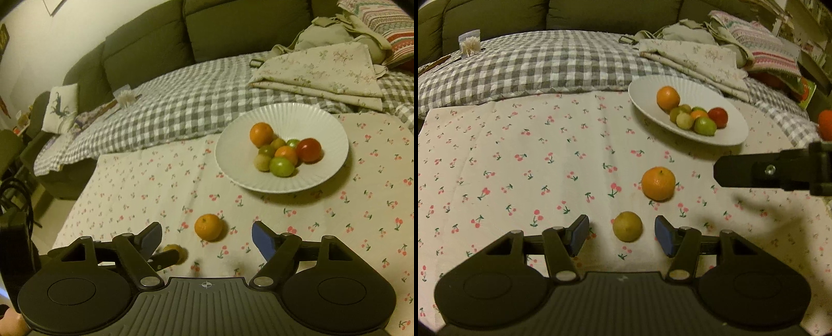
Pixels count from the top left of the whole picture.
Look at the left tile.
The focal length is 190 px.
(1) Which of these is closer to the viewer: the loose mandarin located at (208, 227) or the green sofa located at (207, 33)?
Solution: The loose mandarin
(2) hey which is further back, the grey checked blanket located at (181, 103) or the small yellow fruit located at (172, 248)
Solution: The grey checked blanket
